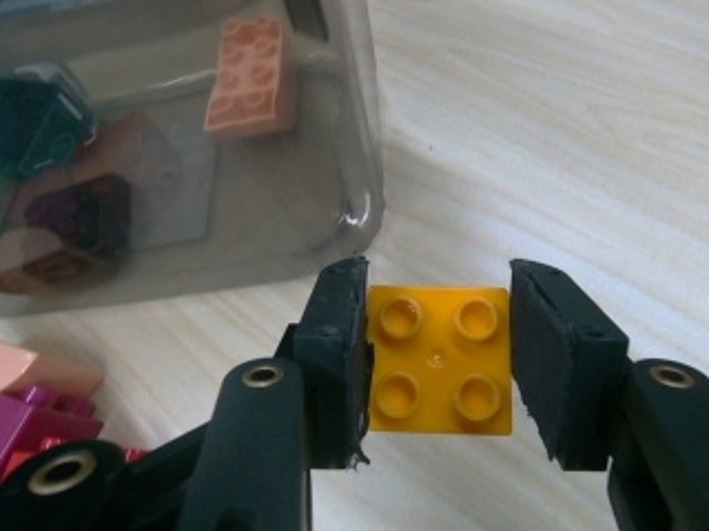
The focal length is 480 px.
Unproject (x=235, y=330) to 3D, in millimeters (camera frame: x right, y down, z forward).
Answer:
(-45, 25, 188)

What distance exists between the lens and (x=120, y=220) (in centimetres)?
21.8

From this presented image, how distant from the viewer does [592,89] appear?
0.200 m

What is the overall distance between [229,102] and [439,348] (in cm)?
16.4

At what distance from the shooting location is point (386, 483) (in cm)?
15.0

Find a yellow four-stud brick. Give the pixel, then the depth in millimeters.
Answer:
(439,361), 93 millimeters

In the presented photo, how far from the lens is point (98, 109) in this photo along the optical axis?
26.4 cm

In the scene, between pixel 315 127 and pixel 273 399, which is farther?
pixel 315 127

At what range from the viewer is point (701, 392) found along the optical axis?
2.30 inches

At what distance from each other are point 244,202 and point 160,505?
163 millimetres

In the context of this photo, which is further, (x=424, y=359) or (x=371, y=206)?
(x=371, y=206)

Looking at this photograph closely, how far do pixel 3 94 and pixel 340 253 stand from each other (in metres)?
0.160

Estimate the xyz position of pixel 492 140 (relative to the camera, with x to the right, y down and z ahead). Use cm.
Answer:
(5.9, -5.3, 20.0)

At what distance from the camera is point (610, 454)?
0.069 metres

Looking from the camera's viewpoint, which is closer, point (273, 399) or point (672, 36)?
point (273, 399)

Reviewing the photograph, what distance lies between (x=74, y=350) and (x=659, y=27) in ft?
0.948

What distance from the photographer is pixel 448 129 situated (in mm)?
208

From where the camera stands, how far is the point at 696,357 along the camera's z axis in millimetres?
144
